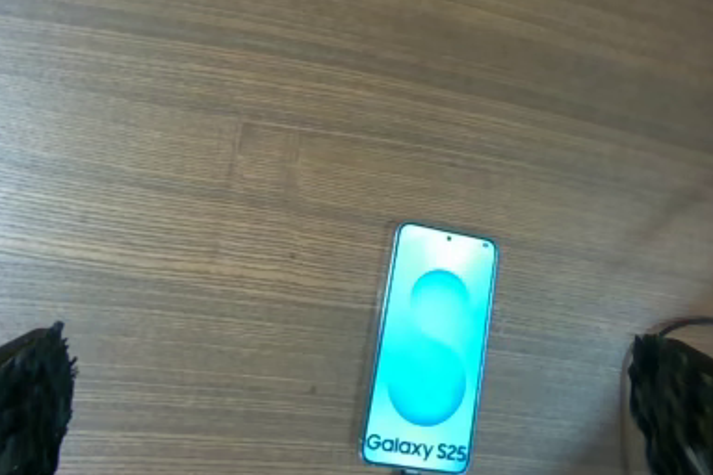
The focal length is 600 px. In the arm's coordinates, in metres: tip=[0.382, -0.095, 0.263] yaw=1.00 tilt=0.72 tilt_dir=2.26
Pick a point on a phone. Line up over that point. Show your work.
Phone: at (439, 299)
Where the gripper would land: (241, 307)
Gap right in the image ≈ 0.122 m
Gap up in the image ≈ 0.006 m
Image right, in the arm's axes = (cos(yaw), sin(yaw)) = (cos(1.00), sin(1.00)) = (0.540, 0.841)
Image up, in the arm's axes = (-sin(yaw), cos(yaw)) = (-0.841, 0.540)
Move = gap right * image right + gap up * image up = 0.122 * (0.540, 0.841) + 0.006 * (-0.841, 0.540) = (0.061, 0.106) m
Target = tip + move = (0.382, -0.095) + (0.061, 0.106) = (0.443, 0.011) m
Distance to move = sqrt(0.061^2 + 0.106^2) = 0.122 m
Already lined up (within 0.02 m)? 0.122 >= 0.02, so no
